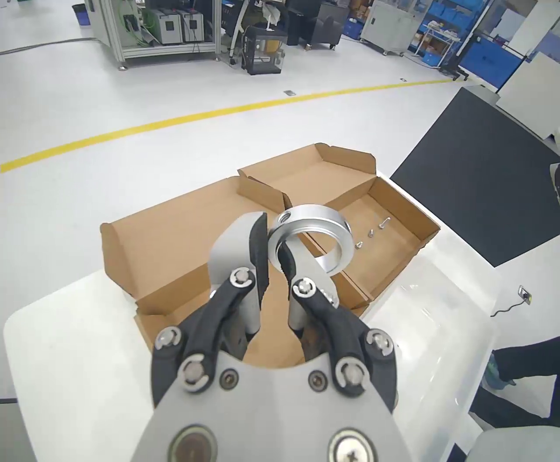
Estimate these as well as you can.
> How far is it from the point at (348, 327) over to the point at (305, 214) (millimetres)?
Straight line: 59 millimetres.
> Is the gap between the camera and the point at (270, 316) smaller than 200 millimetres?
no
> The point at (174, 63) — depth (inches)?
I'd estimate 93.3 inches.
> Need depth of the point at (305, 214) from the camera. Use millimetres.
It's 111 millimetres away.
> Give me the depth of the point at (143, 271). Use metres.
That's 0.358 metres.
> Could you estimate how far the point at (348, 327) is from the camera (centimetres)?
About 7.4 centimetres from the camera.
